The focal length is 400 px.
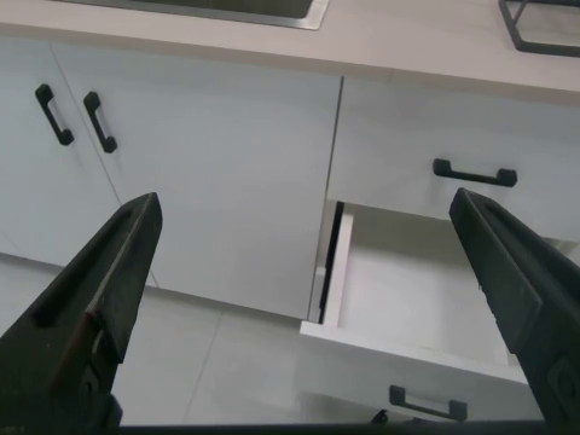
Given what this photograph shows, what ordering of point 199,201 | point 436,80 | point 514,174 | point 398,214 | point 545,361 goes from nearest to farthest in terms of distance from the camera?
point 545,361, point 436,80, point 514,174, point 199,201, point 398,214

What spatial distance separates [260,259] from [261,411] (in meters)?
0.407

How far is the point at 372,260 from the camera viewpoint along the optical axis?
0.767m

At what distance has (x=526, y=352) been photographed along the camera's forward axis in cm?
9.2

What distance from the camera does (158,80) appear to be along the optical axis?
0.511m

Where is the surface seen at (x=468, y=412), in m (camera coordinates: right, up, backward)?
(0.246, -0.270, -0.551)

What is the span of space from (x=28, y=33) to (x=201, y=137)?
0.793ft

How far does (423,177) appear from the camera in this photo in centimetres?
54.9

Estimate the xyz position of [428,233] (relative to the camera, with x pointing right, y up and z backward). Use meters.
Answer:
(0.278, -0.032, -0.811)

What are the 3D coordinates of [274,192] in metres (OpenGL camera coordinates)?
(-0.026, 0.041, -0.634)

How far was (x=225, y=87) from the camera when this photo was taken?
19.67 inches

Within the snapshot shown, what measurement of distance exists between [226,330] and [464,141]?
2.581 feet

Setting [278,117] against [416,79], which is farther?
[278,117]

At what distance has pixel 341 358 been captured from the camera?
20.23 inches

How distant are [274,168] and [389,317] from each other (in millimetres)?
332

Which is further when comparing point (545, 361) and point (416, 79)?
point (416, 79)

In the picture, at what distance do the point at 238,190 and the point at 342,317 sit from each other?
0.925ft

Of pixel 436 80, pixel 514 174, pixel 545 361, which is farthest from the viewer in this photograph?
pixel 514 174

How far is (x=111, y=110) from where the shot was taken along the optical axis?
22.30 inches

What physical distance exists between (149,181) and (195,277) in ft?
0.981

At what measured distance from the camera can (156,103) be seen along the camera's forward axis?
54.0 cm

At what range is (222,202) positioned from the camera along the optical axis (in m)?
0.676

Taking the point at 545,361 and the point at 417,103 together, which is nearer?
the point at 545,361
